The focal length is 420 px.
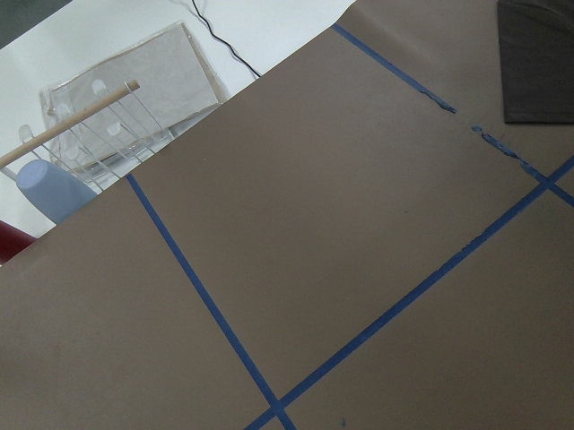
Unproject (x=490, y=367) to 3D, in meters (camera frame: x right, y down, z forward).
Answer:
(0.206, 0.153, 0.424)

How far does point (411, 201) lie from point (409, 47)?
0.26 m

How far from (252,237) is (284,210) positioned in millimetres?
56

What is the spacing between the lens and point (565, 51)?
557 millimetres

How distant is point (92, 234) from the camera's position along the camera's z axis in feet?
1.97

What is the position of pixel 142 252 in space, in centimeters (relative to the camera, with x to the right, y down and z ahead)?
(-19.9, 4.8, 57.1)

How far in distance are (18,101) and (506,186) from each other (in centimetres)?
98.4

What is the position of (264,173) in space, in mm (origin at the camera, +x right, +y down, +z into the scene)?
(-33, -62, 581)

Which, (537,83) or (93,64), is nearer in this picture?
(537,83)

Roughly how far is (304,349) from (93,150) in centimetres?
53.2

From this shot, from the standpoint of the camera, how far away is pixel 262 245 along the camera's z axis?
53.7cm

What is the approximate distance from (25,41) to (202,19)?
18.39 inches

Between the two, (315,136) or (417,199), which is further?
(315,136)

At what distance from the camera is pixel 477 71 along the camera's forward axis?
1.886ft

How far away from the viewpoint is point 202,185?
0.59 metres

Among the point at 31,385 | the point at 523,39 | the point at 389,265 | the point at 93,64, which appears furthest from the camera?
the point at 93,64

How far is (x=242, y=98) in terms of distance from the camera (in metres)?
0.65

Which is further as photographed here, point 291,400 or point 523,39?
point 523,39

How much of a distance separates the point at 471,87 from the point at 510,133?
0.285ft

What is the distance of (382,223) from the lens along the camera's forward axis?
514mm

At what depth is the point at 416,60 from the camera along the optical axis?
0.60 metres

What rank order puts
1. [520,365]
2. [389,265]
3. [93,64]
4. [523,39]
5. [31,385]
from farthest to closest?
[93,64], [523,39], [31,385], [389,265], [520,365]

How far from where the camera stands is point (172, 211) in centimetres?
58.7
